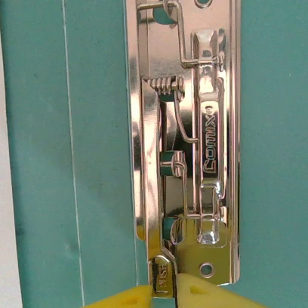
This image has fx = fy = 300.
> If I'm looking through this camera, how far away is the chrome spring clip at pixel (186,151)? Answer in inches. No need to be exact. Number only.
4
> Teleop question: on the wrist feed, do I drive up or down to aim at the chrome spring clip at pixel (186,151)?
up
